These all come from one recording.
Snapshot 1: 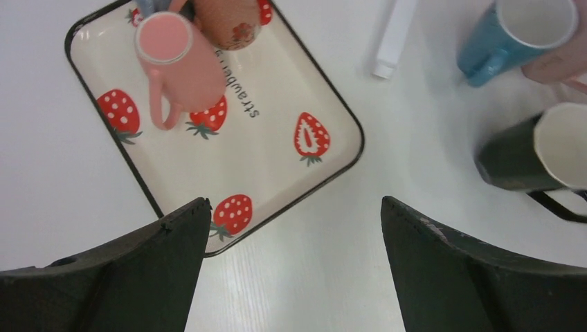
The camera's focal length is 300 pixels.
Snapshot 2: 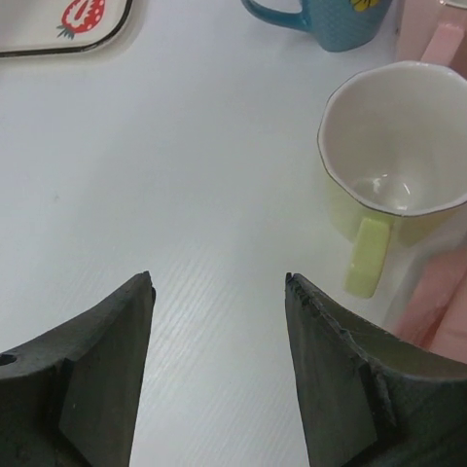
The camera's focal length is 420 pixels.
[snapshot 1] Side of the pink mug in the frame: left.
